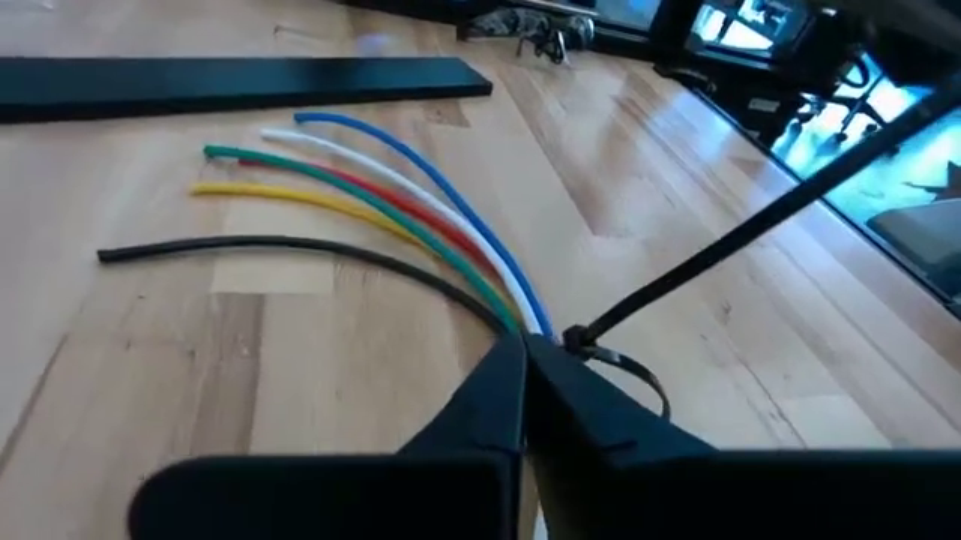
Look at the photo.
Estimate the left/right move needed to align the gripper with the black strip at (x=54, y=89).
A) 0.219m right
B) 0.219m left
Answer: B) 0.219m left
Compute the up-down displacement of the black strip at (x=54, y=89) from the gripper's pointing axis in the gripper's own frame.
A) 0.060m down
B) 0.060m up
Answer: B) 0.060m up
Tool tip moves 0.07m along its heading. Still short of the black strip at (x=54, y=89) afterwards?
A) Yes
B) No
Answer: A) Yes
